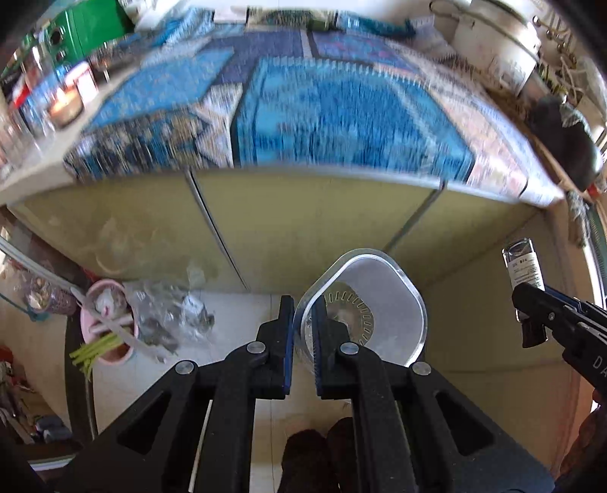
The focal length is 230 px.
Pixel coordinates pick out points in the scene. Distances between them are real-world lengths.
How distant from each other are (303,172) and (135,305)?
76.5 centimetres

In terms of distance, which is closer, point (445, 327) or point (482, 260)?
point (482, 260)

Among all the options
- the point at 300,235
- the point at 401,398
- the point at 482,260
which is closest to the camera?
the point at 401,398

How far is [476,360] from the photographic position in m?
0.48

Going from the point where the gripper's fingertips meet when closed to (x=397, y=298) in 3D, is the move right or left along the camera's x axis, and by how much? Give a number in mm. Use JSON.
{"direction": "right", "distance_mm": 56}

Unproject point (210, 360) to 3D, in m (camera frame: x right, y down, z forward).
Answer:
(-0.353, 0.436, 0.756)

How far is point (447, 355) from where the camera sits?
0.63 meters

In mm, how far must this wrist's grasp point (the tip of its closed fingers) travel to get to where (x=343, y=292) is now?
32

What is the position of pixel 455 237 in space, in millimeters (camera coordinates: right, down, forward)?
(347, -17, 453)

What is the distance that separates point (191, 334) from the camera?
68.2cm

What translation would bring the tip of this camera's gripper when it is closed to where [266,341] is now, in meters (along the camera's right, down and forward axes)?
(-0.014, 0.003, -0.046)

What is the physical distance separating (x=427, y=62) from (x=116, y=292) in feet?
4.16

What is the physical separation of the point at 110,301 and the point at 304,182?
0.88 m

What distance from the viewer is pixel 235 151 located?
0.707 feet

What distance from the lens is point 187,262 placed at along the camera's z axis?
0.56 m

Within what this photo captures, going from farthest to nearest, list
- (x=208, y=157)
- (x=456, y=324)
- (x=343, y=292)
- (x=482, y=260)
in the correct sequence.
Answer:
(x=456, y=324)
(x=482, y=260)
(x=208, y=157)
(x=343, y=292)

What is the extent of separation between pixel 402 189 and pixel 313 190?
0.425ft

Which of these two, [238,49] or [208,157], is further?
[238,49]

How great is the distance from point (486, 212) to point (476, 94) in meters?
0.28

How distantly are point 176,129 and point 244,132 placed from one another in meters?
0.07

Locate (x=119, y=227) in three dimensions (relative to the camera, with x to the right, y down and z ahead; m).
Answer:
(-0.374, -0.036, 0.363)

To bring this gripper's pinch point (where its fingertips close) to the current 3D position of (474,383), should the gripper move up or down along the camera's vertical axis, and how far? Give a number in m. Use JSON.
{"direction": "down", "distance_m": 0.376}

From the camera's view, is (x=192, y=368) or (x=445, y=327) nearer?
(x=192, y=368)

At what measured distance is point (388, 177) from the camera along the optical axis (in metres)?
0.28

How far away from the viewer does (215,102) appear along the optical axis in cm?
19.8

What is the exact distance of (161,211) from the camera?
33.8 centimetres

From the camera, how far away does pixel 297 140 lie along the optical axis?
207mm
